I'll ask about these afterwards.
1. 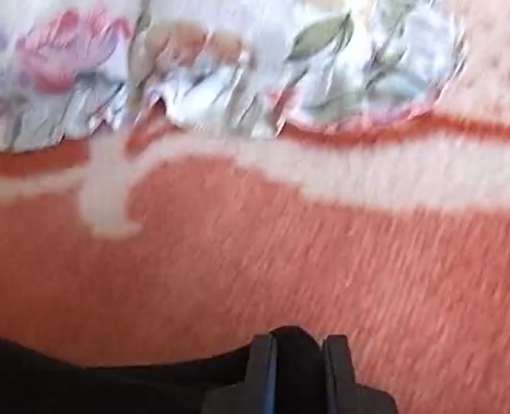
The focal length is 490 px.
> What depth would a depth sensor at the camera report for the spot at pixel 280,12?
277 millimeters
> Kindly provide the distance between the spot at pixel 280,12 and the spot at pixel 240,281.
163 millimeters
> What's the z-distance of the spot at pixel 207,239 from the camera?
241 millimeters
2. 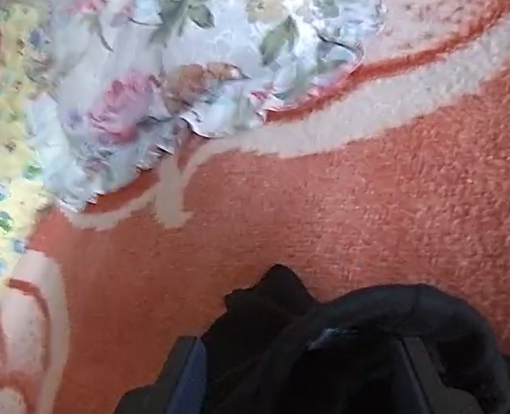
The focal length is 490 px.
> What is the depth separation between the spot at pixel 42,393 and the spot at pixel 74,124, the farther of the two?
100 millimeters
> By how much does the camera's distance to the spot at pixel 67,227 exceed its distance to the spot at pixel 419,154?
325 millimeters
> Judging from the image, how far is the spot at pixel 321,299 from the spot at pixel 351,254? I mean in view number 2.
29 millimeters
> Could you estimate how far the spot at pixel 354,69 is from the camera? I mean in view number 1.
283 millimeters
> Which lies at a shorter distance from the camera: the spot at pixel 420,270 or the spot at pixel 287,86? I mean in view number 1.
the spot at pixel 420,270
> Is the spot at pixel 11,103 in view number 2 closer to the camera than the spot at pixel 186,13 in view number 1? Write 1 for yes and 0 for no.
0
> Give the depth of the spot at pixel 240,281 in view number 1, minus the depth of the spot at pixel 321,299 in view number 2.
-35 millimeters
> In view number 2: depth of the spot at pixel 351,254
256 millimeters
